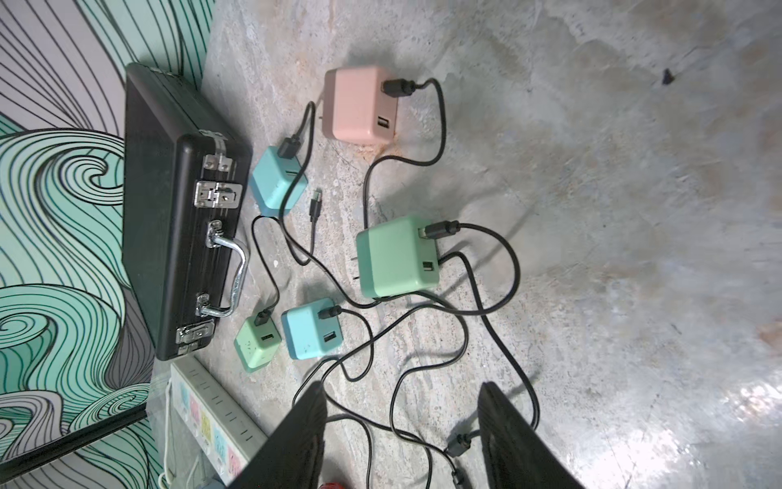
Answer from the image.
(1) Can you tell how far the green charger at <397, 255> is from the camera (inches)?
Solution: I'd say 6.4 in.
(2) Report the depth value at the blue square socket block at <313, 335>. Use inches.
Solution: About 8.7 in.
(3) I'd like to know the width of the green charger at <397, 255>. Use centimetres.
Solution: It measures about 5.0 cm.
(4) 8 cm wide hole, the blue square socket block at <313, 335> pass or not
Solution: Yes.
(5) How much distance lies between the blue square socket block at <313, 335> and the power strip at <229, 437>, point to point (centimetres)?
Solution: Looks like 23.1 cm.
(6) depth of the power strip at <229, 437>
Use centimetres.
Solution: That's 33.2 cm.
